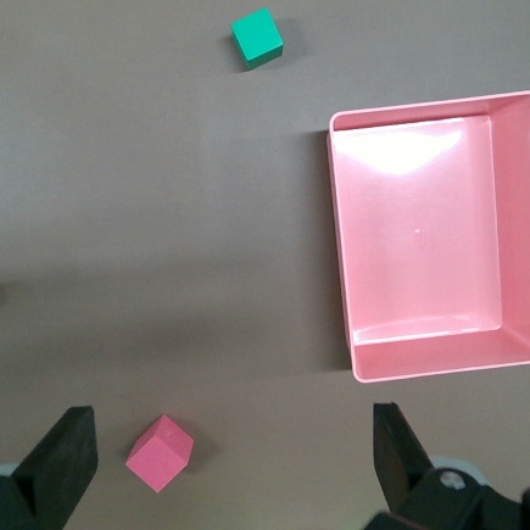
Q1. Please work out how wide the green cube @ (256, 33) is. Use inches. Return JSON.
A1. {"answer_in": 2.0}

Q2. In the actual world, the pink tray @ (438, 185) is how far from the green cube @ (256, 33), in inches? Return JSON.
A2. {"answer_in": 12.1}

